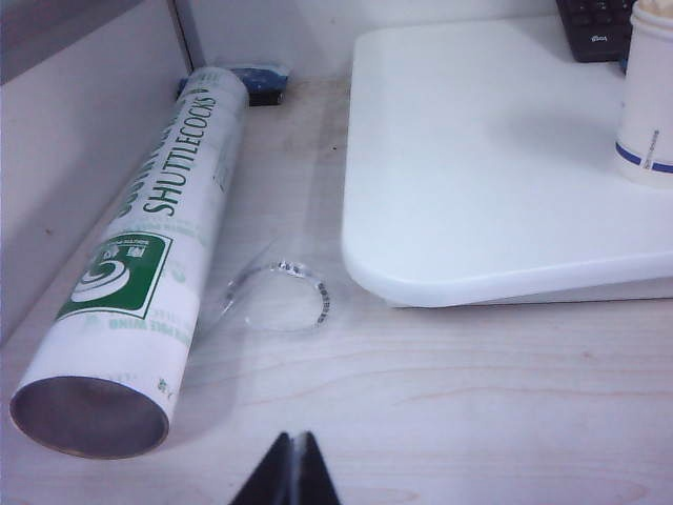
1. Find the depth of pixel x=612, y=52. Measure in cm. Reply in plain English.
It's 41.0 centimeters away.
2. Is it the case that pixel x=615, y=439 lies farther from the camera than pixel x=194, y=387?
Nope.
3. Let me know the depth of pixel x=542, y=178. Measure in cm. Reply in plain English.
29.0 centimeters from the camera.
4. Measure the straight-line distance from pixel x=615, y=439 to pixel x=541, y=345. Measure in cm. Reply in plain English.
Just about 5.9 centimeters.
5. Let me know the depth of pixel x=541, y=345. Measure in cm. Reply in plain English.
That's 26.5 centimeters.
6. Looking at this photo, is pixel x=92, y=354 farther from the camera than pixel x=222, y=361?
Nope.
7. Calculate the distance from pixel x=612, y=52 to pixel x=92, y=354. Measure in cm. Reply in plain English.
Around 44.9 centimeters, point to point.
